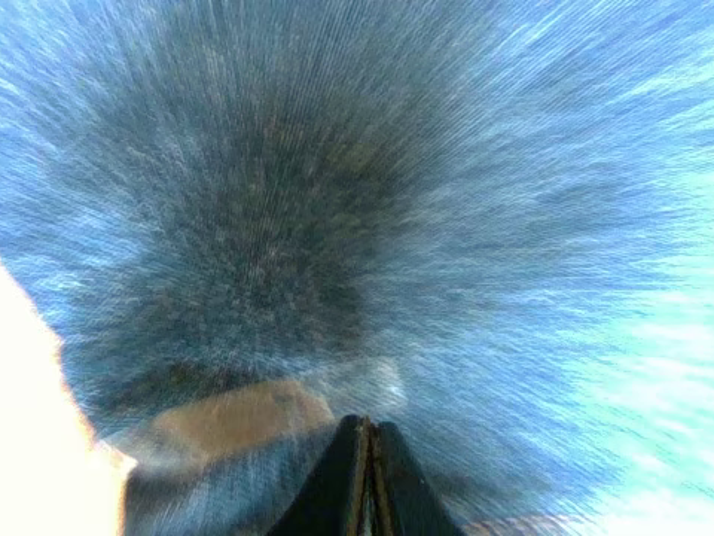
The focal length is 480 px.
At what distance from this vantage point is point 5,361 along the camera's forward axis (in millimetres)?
228

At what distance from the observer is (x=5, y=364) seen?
228mm

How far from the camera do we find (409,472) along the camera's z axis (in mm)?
69

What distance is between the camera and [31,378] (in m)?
0.230

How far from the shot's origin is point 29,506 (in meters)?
0.253

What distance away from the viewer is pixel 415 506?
60mm

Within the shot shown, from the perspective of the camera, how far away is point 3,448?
242 mm
